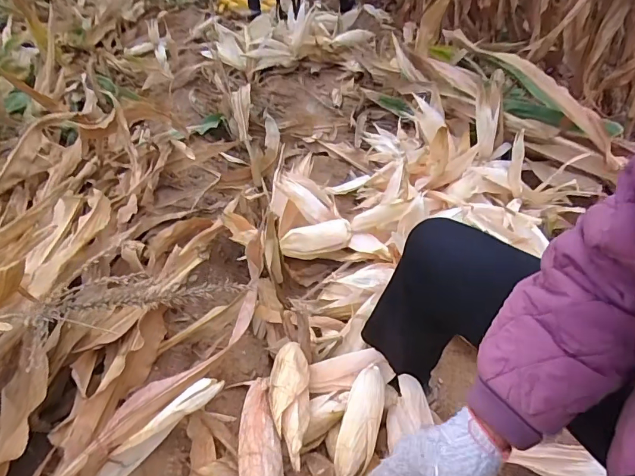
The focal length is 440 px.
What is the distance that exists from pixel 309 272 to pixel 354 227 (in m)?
0.20

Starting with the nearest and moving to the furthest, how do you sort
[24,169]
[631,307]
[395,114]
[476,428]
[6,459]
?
[631,307] < [476,428] < [6,459] < [24,169] < [395,114]

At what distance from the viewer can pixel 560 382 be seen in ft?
1.18

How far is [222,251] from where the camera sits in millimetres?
1206

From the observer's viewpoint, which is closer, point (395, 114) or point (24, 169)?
point (24, 169)

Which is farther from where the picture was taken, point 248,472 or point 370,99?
point 370,99

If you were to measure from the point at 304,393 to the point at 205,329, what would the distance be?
0.24m

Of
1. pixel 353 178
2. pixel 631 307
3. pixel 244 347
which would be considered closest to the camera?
pixel 631 307

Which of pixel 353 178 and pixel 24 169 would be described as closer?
pixel 24 169

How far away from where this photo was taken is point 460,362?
93.1 cm

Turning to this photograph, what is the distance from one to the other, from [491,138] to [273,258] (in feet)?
2.47

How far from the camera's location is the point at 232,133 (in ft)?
5.28

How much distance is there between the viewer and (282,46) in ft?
7.43

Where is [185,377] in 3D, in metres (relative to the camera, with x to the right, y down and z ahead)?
(-0.221, 0.233, 0.733)

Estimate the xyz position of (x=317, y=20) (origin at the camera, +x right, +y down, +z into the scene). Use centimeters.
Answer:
(0.0, -122.9, 247.8)

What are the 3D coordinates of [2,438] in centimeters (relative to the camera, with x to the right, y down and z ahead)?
(-47.6, 30.4, 66.3)

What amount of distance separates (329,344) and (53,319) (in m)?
0.52

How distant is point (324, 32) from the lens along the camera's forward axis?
2469mm

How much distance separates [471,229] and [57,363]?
2.424 feet

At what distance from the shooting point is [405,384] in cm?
74.0

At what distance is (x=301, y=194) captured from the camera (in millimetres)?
1163

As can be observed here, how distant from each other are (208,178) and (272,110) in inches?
22.42

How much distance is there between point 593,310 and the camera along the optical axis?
35.3 cm
